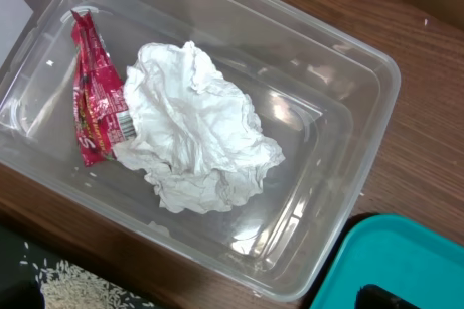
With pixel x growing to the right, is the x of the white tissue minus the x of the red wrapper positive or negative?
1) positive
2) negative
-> 1
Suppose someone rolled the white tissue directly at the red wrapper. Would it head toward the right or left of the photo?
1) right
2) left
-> 2
